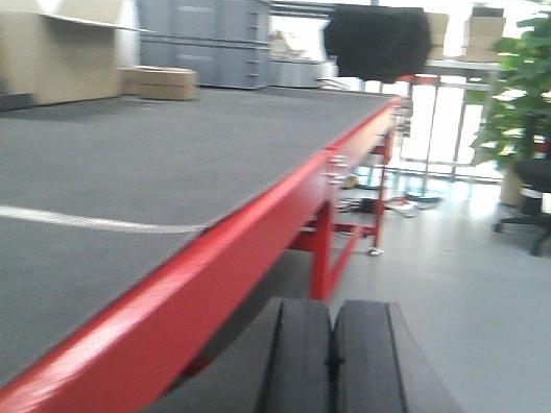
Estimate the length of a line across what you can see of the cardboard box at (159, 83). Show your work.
Real size ≈ 21.1 cm
Endpoints: (138, 83), (197, 83)
Apparent size = 197 - 138 = 59 px
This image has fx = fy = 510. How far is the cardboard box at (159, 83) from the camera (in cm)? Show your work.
Depth = focal length · real size / apparent size = 510 · 21.1 / 59 = 182.4 cm
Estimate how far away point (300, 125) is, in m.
1.488
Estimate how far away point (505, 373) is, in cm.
176.1
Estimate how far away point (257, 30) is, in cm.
245.9
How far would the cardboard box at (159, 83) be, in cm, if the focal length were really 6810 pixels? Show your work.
Depth = focal length · real size / apparent size = 6810 · 21.1 / 59 = 2435.4 cm
